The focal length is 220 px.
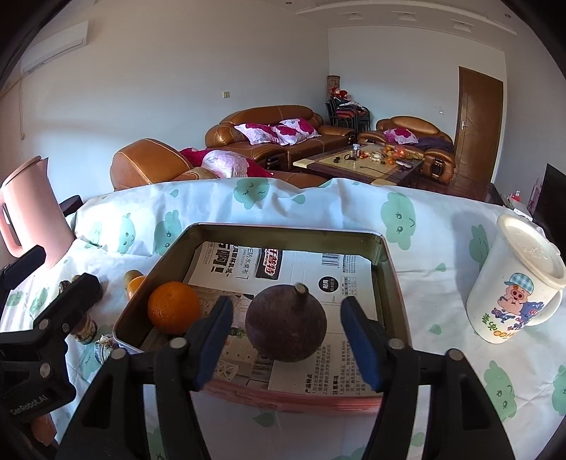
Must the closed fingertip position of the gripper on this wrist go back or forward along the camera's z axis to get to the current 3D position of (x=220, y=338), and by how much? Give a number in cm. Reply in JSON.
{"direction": "back", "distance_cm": 3.9}

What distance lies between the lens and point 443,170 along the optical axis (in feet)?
7.633

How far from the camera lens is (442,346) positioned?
0.446ft

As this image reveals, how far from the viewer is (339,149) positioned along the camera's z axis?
6.360 ft

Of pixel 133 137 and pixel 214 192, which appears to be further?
pixel 133 137

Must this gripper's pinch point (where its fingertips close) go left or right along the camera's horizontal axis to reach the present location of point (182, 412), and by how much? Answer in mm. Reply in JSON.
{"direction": "left", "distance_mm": 29}

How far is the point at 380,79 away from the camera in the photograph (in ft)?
9.522

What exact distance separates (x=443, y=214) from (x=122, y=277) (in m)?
0.399

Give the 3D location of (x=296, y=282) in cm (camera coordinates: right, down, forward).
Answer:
(1.1, 3.8, 21.0)

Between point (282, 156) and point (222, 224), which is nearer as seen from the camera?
point (222, 224)

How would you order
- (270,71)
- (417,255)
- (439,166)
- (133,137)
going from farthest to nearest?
1. (270,71)
2. (439,166)
3. (133,137)
4. (417,255)

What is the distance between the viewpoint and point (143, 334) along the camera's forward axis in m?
0.146

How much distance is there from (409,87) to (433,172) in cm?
182.3

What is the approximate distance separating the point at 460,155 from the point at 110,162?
5151 mm

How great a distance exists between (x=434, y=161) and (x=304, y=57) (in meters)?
2.813

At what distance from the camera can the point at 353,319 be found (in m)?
0.093

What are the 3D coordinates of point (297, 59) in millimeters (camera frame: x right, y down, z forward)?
(212, -3163, 2743)

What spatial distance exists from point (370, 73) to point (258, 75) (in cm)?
222.7

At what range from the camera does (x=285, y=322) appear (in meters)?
0.114

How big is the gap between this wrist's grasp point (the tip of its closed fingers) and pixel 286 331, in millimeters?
20

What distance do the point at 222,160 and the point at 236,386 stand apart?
1.330m

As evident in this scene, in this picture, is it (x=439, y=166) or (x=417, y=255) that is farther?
(x=439, y=166)

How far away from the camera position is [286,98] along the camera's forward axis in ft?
9.722

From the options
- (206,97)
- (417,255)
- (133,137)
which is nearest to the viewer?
(417,255)

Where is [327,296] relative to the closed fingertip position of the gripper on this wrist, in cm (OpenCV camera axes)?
(3.8, 1.2, 6.4)

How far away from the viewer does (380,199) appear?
0.226 metres

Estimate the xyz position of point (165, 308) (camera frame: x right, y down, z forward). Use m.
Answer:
(-0.094, 0.051, 0.146)
